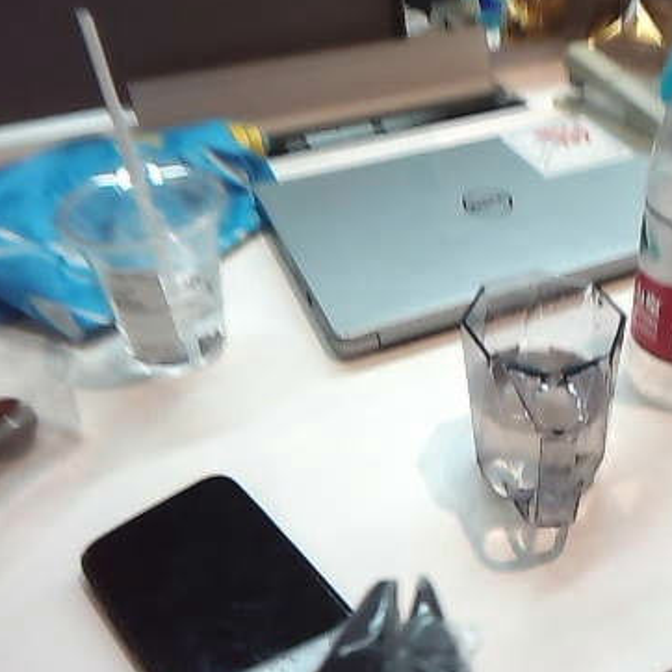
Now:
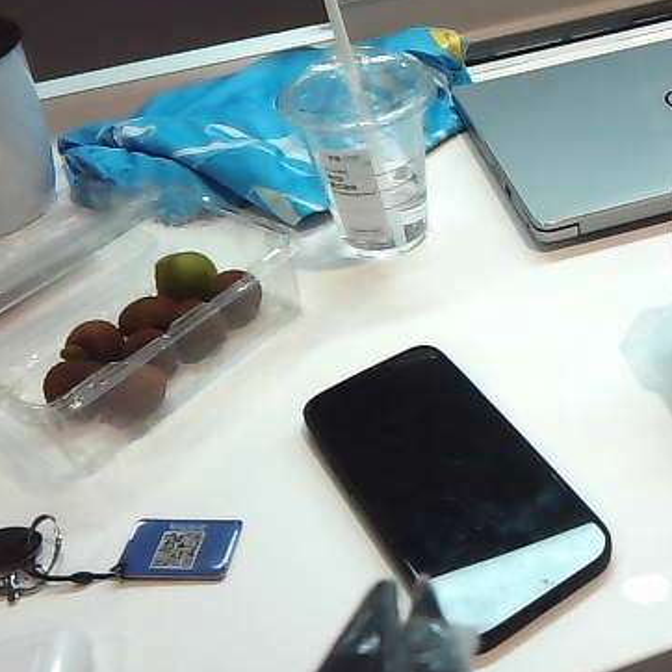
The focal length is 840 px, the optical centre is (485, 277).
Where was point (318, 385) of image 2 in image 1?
[98, 527]
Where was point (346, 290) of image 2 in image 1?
[133, 411]
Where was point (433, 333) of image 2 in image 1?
[227, 459]
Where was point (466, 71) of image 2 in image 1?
[269, 165]
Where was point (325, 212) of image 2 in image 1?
[111, 326]
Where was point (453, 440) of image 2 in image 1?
[245, 580]
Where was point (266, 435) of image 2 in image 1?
[38, 586]
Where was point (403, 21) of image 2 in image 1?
[201, 111]
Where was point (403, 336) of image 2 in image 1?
[195, 465]
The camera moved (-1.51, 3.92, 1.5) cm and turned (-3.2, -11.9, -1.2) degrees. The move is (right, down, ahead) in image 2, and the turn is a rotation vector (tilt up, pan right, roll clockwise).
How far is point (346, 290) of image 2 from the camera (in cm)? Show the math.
Same point in image 1: (133, 411)
Lens distortion: small
Corrected for the turn = (133, 411) rotated by (3.2, 11.9, 1.2) degrees = (324, 351)
Parallax in y = 351 - 290 = 61 px
Pixels from centre = 351 - 277 = 74 px
Depth = (focal length · move down - pixels from centre · move ahead) / parallax = (840 · 3.92 - 74 · 1.5) / 61 = (3292.8 - 111) / 61 = 3181.8 / 61 = 52.2 cm
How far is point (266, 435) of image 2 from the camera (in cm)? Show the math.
Same point in image 1: (38, 586)
Lens distortion: small
Corrected for the turn = (38, 586) rotated by (3.2, 11.9, 1.2) degrees = (243, 504)
Parallax in y = 504 - 435 = 69 px
Pixels from centre = 504 - 277 = 227 px
Depth = (focal length · move down - pixels from centre · move ahead) / parallax = (840 · 3.92 - 227 · 1.5) / 69 = (3292.8 - 340.5) / 69 = 2952.3 / 69 = 42.8 cm
